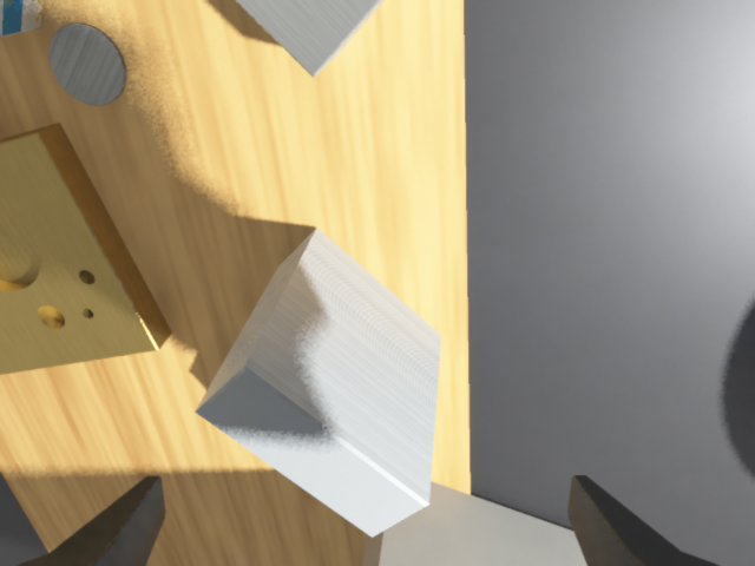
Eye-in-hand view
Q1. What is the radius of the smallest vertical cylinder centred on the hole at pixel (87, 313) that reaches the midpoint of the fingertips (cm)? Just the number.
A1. 12.3

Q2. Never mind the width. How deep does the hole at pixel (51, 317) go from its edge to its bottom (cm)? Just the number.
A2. 0.6

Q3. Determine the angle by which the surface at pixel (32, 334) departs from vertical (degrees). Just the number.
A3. 90

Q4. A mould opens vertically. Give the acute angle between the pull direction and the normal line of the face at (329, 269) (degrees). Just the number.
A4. 90

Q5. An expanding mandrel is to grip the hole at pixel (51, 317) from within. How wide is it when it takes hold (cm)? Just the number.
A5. 1.1

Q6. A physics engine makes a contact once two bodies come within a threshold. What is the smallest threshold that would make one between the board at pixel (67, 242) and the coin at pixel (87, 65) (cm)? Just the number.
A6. 1.2

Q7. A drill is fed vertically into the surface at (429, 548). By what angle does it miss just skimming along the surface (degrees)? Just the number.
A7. 0

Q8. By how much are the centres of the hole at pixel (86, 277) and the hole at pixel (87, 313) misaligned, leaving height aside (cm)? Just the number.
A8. 1.7

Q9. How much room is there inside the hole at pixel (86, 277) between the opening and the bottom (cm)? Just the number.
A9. 0.4

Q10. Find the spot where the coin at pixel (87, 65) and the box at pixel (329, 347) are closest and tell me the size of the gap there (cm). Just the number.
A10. 7.4

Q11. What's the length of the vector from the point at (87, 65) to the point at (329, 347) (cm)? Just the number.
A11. 11.6

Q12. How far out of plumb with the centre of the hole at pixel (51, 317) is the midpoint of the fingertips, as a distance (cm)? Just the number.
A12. 14.0

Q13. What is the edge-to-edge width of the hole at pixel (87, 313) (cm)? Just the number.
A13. 0.5

